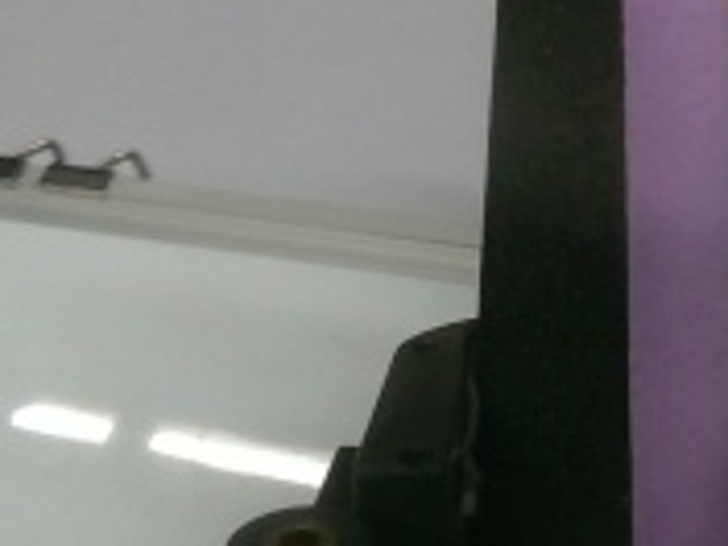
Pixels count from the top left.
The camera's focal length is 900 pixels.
| viewer distance to the spot at pixel <192, 403> | 8.2 inches |
| distance camera to the eraser seen at <610, 270> | 3.7 inches |
| the spot at pixel <316, 39> camera depth | 11.5 inches |
| real distance the spot at pixel <246, 142> to the eraser seen at <610, 270> | 7.3 inches |
| the spot at pixel <295, 217> distance from the spot at pixel <423, 213> | 1.3 inches |
| the spot at pixel <246, 142> distance from lens | 10.5 inches |
| lens-to-spot at pixel <295, 217> distance | 9.2 inches |
